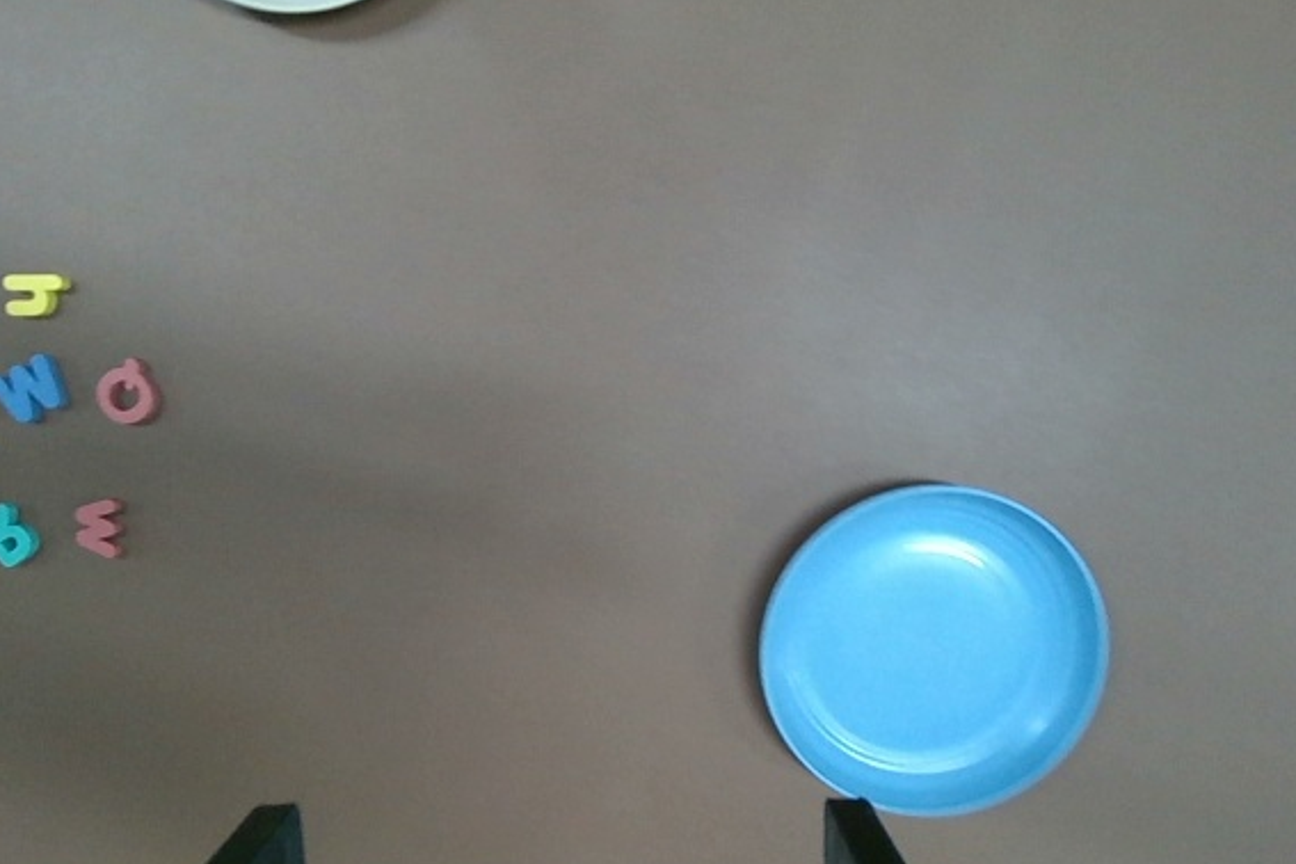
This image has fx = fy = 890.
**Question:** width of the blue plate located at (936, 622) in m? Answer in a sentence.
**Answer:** That'd be about 0.197 m.

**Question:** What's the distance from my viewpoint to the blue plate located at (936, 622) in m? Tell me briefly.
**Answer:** Somewhere near 0.522 m.

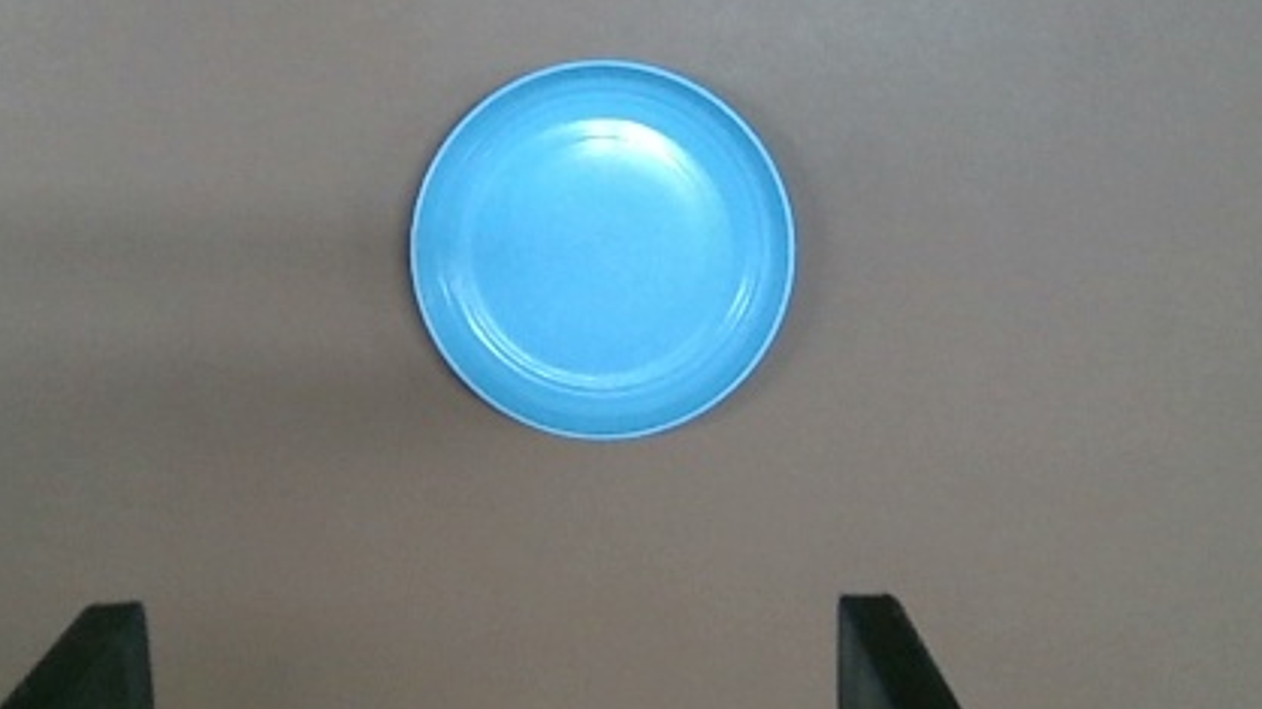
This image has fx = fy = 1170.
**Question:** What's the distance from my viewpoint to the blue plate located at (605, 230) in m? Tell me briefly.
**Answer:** Somewhere near 0.618 m.

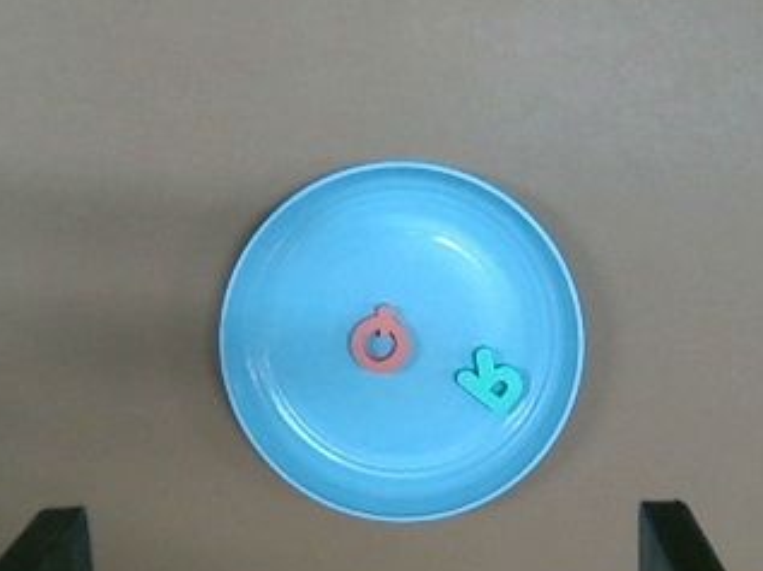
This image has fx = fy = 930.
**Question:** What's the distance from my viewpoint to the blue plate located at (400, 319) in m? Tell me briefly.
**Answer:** Somewhere near 0.521 m.

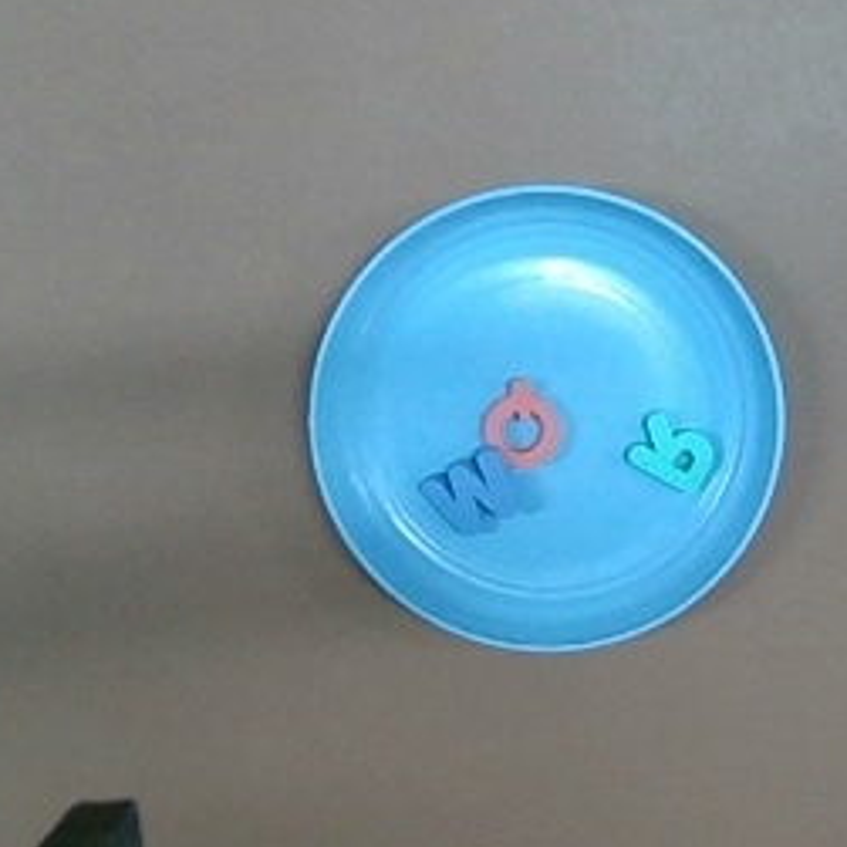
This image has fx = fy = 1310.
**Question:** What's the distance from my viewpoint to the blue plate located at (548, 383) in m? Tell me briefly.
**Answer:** Somewhere near 0.559 m.

